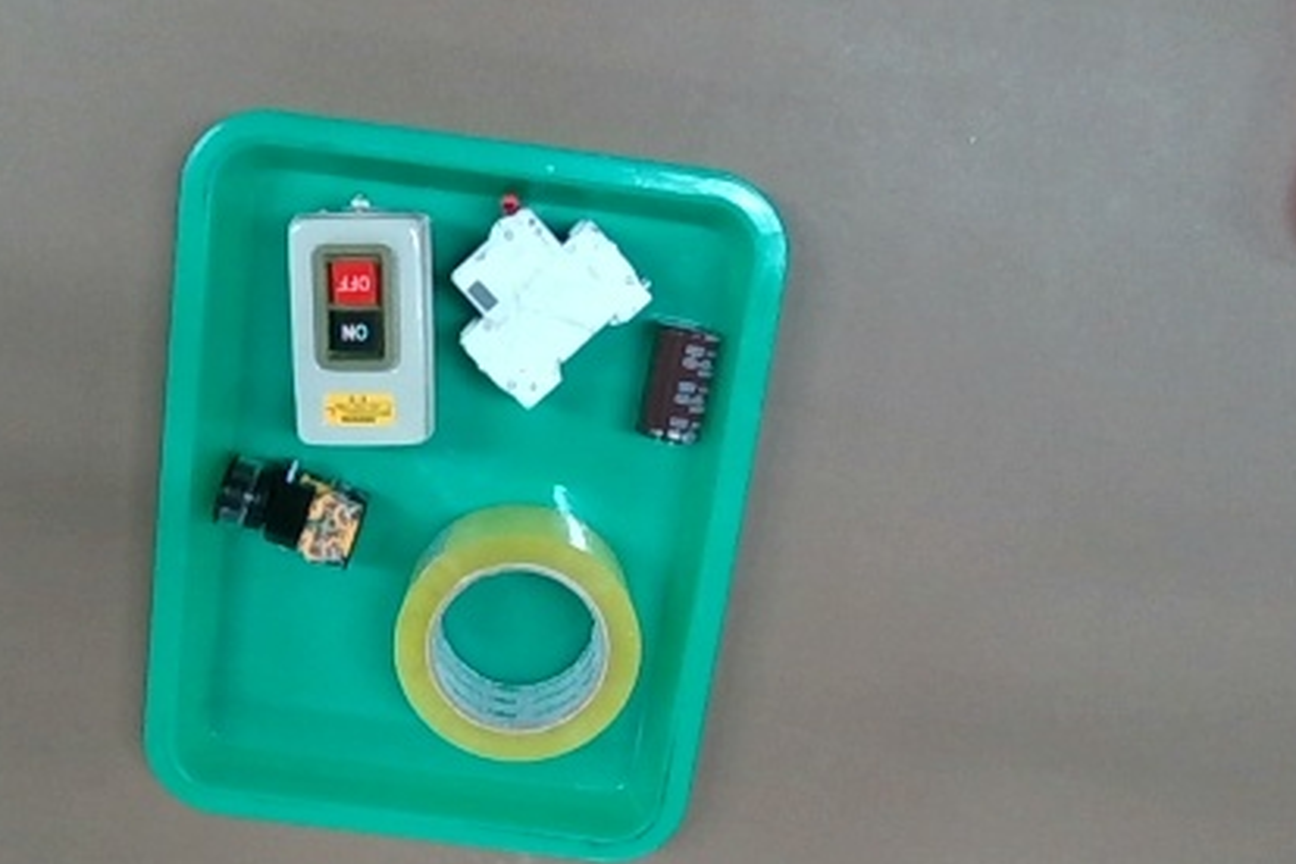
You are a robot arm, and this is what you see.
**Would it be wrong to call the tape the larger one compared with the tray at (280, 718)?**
Yes

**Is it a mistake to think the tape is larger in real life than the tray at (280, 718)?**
Yes

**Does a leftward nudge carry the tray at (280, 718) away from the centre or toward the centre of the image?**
Away from the centre

